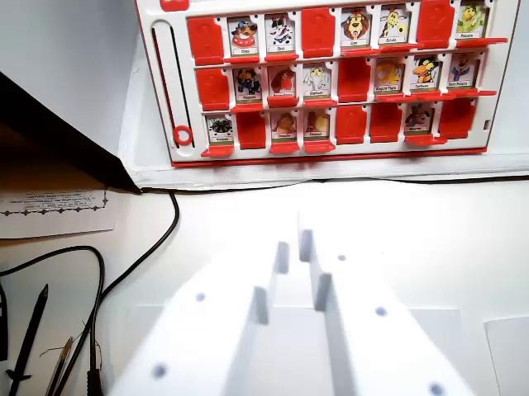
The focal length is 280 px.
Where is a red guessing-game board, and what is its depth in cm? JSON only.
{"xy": [331, 153], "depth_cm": 28.7}
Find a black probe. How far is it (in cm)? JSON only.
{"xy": [28, 339], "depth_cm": 26.6}
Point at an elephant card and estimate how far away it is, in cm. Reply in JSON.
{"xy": [316, 82], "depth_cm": 26.7}
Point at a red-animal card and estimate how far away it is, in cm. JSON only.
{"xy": [282, 84], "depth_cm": 26.9}
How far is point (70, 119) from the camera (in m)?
0.24
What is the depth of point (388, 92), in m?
0.27
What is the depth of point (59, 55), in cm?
22.9
